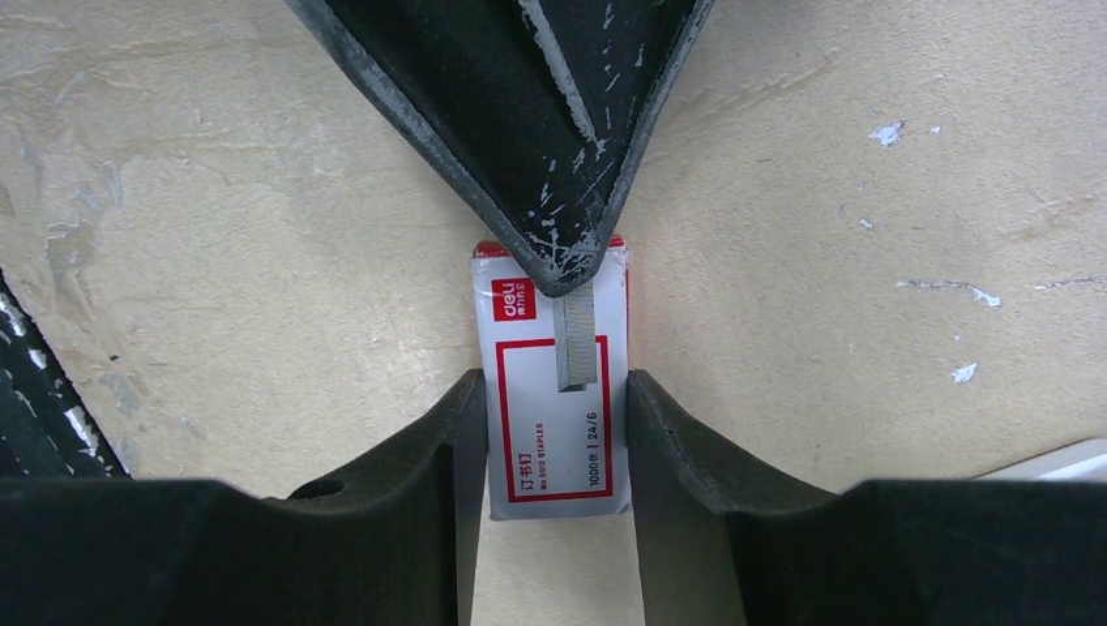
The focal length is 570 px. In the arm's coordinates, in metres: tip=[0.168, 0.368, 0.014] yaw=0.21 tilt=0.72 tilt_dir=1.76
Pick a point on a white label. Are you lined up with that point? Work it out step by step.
White label: pixel (554, 393)
Spot straight below the gripper: (558, 380)
Offset right in the image ~ -0.001 m
Offset up in the image ~ 0.000 m
Image right, in the arm's axes = (cos(yaw), sin(yaw)) = (cos(0.21), sin(0.21)) = (0.978, 0.208)
Image up, in the arm's axes = (-sin(yaw), cos(yaw)) = (-0.208, 0.978)
Move = offset right * image right + offset up * image up = -0.001 * (0.978, 0.208) + 0.000 * (-0.208, 0.978) = (-0.001, 0.000) m
New position = tip + move = (0.168, 0.368) + (-0.001, 0.000) = (0.167, 0.368) m
Length of the move = sqrt((-0.001)**2 + 0.000**2) = 0.001 m
Lined up (within 0.02 m)? 0.001 < 0.02, so yes
